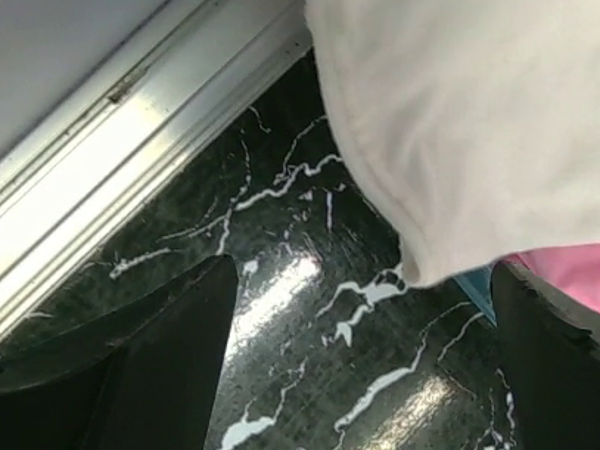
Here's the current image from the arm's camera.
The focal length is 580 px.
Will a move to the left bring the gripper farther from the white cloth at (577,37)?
yep
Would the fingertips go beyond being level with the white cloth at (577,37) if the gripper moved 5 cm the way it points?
nope
